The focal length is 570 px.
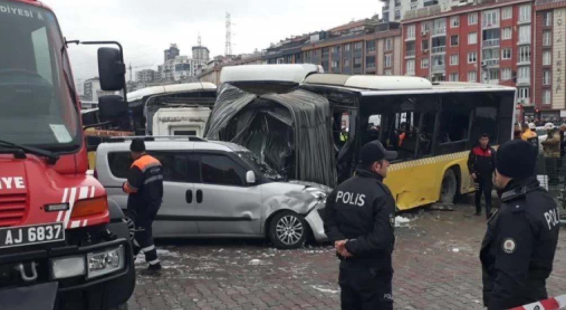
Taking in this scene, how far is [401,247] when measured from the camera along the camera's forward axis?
9.33 metres

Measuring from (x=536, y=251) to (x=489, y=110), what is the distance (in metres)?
11.4

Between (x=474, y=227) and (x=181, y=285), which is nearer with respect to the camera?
(x=181, y=285)

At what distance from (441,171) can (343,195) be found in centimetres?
921

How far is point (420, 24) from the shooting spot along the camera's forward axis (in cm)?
7643

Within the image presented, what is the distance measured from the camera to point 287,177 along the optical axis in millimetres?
10568

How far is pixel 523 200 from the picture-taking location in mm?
3306

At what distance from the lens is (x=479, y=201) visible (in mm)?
12429

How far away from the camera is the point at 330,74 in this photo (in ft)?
40.9

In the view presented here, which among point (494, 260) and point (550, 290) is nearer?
point (494, 260)

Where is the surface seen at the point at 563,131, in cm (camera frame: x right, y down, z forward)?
(780, -65, 1590)

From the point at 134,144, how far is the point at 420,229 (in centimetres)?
583

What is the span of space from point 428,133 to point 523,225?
375 inches

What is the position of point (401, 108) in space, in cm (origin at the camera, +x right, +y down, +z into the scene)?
(245, -97, 1187)

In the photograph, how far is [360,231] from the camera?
4.08 metres

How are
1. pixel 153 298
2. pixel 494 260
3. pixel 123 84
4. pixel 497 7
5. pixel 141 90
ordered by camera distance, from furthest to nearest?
pixel 497 7 > pixel 141 90 > pixel 153 298 > pixel 123 84 > pixel 494 260

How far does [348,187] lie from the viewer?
419cm

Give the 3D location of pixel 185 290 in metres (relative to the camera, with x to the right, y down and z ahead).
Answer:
(-1.14, 1.58, 6.79)

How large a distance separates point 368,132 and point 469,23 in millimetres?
65363

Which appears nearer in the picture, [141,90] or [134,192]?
[134,192]

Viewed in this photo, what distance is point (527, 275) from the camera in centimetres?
331

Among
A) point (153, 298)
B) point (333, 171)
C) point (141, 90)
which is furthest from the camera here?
point (141, 90)

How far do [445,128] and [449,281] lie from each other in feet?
20.8
